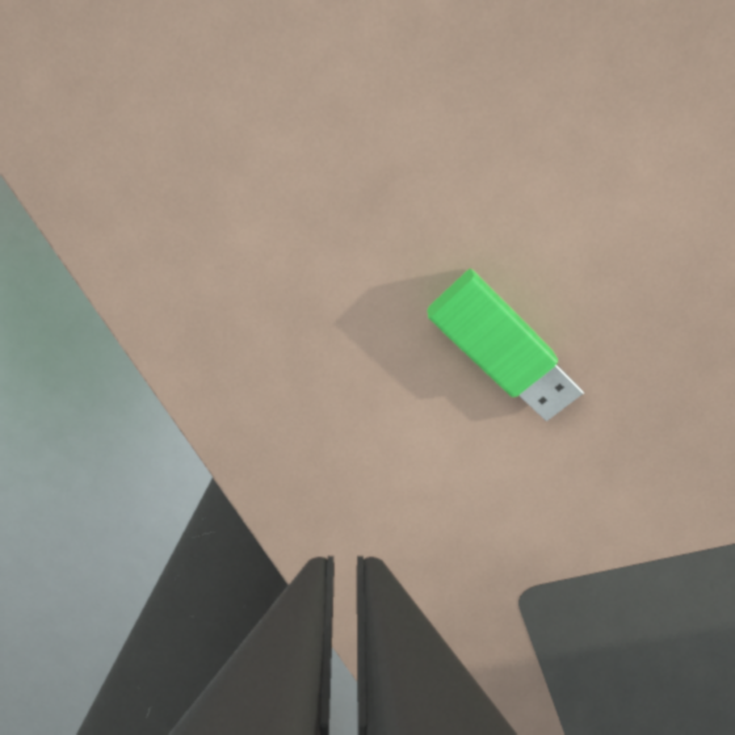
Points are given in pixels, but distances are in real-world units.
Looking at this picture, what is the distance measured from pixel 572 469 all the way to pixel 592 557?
34 millimetres

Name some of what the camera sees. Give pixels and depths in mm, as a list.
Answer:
- plug (503, 345): 133 mm

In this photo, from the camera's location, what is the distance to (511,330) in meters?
0.131

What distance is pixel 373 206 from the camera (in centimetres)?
13.0

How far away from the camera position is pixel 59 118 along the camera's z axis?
12.6 cm

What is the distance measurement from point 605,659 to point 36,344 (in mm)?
1026

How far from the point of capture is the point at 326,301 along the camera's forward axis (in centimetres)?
14.0

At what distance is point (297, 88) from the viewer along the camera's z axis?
0.394 feet

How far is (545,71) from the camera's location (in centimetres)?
11.5

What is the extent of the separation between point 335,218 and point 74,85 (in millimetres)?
64

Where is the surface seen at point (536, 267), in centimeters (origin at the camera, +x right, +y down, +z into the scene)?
(4.1, -2.4, 13.3)

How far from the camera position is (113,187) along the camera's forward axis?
0.432 ft

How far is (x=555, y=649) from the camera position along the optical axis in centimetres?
18.8

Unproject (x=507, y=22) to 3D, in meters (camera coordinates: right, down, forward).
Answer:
(0.028, -0.070, 0.112)

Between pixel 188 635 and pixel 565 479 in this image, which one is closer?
pixel 565 479

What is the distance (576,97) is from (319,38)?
0.183 feet

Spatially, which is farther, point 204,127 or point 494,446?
point 494,446

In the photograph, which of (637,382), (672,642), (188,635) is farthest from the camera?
(188,635)
